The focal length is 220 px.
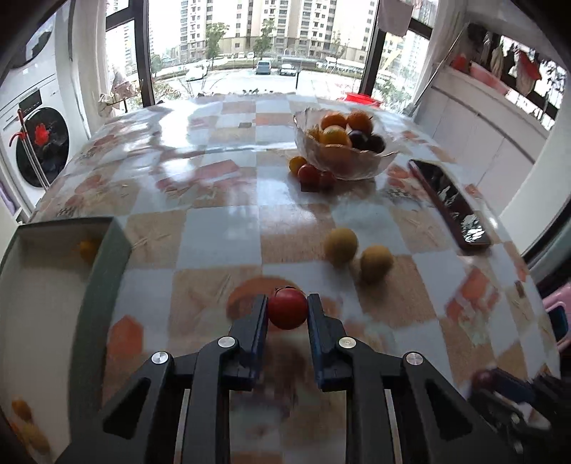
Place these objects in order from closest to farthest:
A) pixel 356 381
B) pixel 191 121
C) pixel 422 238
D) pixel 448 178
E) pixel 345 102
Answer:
pixel 356 381
pixel 422 238
pixel 448 178
pixel 191 121
pixel 345 102

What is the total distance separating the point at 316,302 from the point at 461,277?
0.544ft

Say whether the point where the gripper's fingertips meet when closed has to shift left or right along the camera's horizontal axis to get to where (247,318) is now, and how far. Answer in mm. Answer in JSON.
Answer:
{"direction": "left", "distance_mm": 18}

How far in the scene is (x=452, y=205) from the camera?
21.8 centimetres

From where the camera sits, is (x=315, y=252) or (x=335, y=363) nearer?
(x=335, y=363)

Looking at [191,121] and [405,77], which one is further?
[405,77]

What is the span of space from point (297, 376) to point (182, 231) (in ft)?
0.457

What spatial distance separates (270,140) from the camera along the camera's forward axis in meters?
0.271

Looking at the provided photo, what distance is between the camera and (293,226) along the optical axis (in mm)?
182

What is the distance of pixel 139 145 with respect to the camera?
260 mm

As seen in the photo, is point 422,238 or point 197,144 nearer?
point 422,238

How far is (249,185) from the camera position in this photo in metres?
0.210

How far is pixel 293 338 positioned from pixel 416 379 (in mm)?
83

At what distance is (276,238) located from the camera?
17.2cm

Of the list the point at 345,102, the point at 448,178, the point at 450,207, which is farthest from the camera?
the point at 345,102

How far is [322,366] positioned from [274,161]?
22.0cm

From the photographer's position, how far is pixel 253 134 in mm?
281

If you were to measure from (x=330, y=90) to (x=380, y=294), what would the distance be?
241.7 centimetres

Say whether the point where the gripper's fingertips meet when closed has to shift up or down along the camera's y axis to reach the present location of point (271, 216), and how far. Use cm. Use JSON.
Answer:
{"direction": "up", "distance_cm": 5.8}

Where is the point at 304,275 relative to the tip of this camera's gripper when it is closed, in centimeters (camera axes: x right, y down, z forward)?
(1.2, -1.3, 2.4)

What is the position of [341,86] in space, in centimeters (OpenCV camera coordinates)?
(56.4, -163.7, 181.4)

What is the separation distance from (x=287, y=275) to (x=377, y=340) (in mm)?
77

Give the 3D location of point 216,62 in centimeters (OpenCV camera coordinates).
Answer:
(-88.7, -226.9, 194.5)

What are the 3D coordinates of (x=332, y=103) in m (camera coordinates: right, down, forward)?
(0.099, -0.309, 0.406)

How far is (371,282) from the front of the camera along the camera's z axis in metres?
0.155

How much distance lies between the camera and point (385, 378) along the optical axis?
0.062 meters

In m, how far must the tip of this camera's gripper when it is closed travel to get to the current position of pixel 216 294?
0.048
